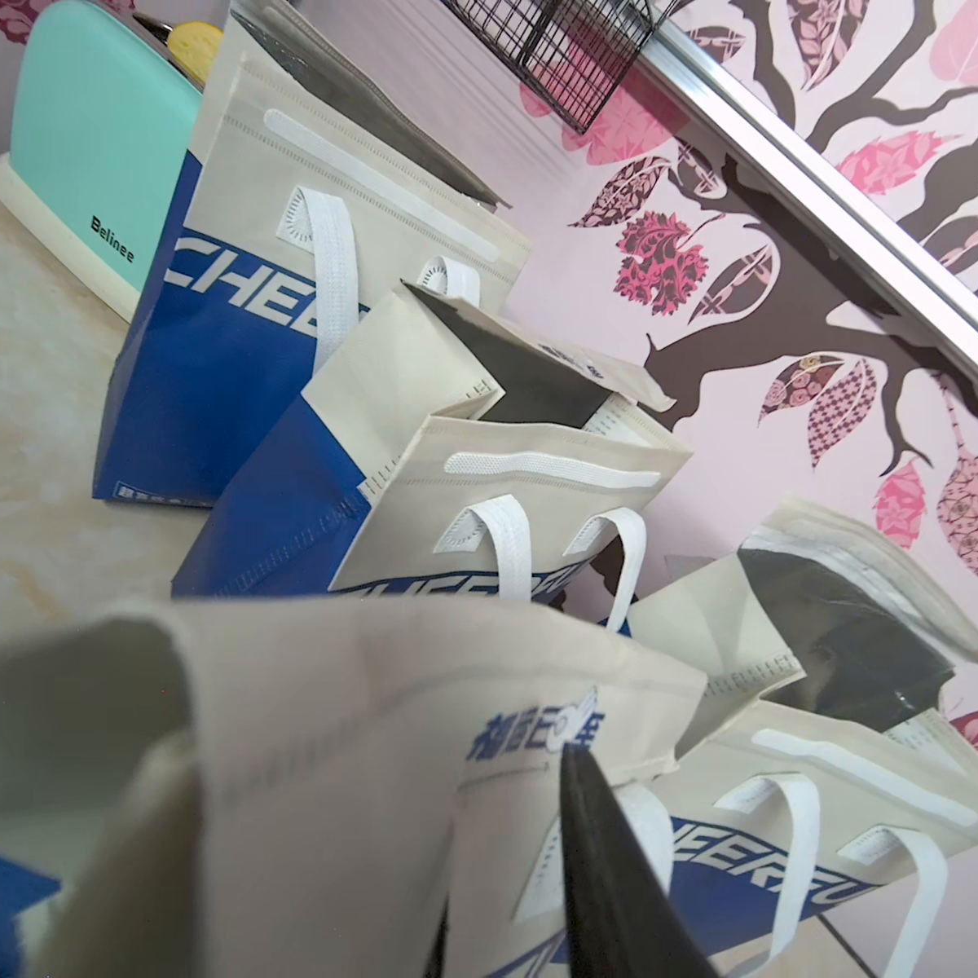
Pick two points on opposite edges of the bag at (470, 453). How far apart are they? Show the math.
Physical size ≈ 20.9 cm
Edges: (265, 438), (677, 470)
Apparent size = √((677 - 265)² + (470 - 438)²) = 413 px
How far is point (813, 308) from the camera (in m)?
0.46
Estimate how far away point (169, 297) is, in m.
0.28
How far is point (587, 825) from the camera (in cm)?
7.4
